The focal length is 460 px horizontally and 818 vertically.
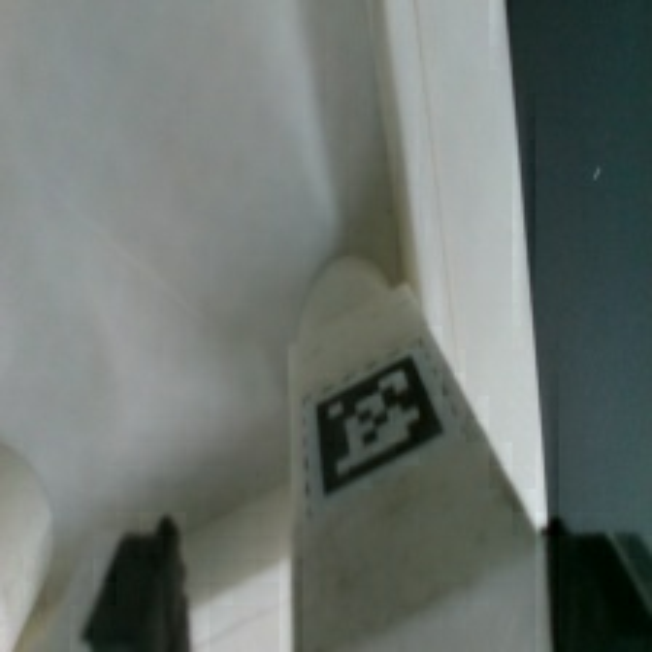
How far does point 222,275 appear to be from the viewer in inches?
5.50

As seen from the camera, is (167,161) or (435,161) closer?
(435,161)

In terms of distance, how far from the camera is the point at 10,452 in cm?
14.1

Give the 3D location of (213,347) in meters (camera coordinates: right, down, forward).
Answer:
(-0.036, 0.005, 0.143)

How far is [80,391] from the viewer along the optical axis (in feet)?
0.463

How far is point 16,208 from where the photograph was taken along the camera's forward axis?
0.132 m

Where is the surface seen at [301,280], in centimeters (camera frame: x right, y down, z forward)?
(-0.9, -0.7, 14.2)

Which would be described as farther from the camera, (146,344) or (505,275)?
(146,344)

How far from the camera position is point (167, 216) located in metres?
0.136

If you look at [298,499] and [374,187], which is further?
[374,187]

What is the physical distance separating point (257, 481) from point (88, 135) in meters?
0.076

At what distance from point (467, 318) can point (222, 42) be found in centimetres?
8.0

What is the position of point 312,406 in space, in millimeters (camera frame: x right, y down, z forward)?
(-4, 10, 92)

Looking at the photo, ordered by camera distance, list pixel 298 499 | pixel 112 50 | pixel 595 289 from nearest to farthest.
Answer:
pixel 298 499, pixel 112 50, pixel 595 289

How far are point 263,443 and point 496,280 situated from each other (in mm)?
76

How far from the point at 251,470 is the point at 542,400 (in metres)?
0.099

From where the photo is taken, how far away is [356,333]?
0.345 feet

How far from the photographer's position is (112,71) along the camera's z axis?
0.423ft

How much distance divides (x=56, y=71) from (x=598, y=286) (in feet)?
0.555

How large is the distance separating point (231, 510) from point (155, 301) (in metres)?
0.045

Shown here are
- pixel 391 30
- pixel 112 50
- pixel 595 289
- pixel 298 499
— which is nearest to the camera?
pixel 298 499

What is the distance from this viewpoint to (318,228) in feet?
0.460

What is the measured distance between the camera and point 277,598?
12.7cm
